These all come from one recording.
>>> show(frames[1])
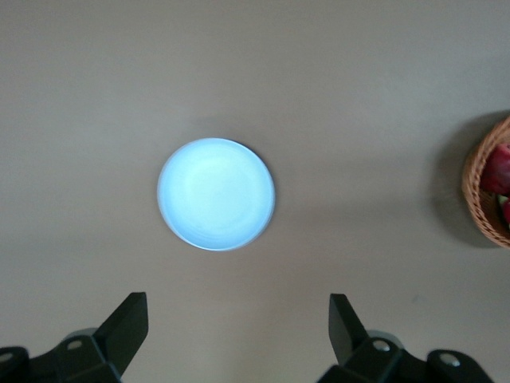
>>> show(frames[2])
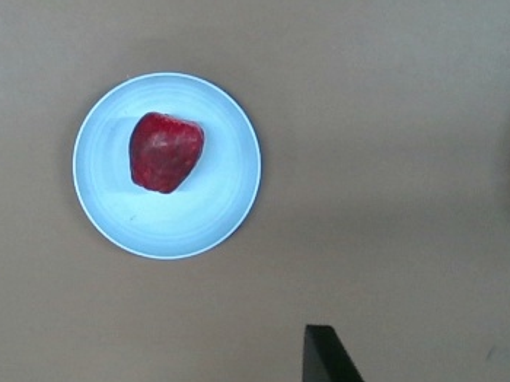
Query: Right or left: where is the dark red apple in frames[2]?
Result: left
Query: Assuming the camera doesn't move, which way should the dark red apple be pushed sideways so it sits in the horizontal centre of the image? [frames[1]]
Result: left
